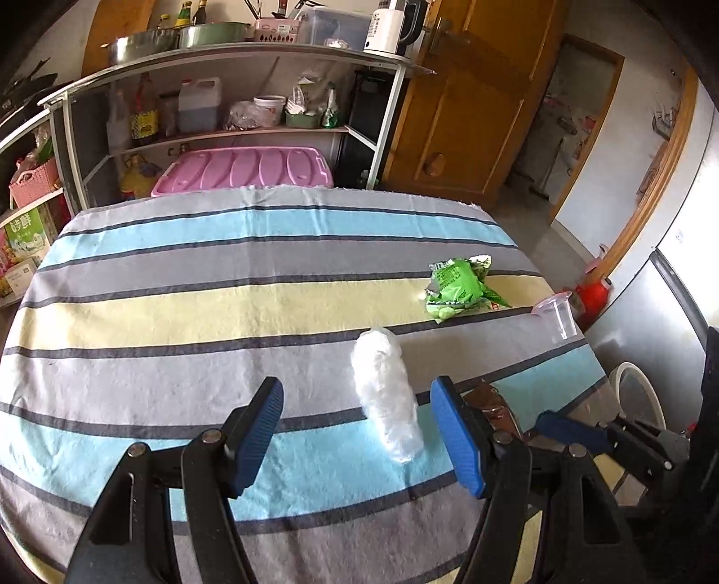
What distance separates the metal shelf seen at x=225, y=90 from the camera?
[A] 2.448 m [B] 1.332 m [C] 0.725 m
C
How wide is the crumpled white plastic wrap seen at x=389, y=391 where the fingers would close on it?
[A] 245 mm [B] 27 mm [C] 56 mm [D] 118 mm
B
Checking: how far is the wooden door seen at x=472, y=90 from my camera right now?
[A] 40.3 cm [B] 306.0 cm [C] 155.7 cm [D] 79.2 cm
D
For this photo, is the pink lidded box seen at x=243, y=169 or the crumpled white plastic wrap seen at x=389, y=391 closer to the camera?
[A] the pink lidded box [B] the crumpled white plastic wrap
B
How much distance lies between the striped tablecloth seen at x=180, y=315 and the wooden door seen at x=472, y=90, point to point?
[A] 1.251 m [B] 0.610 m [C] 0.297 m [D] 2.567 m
A
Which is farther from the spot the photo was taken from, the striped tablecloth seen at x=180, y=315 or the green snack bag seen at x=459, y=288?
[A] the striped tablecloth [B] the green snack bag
B
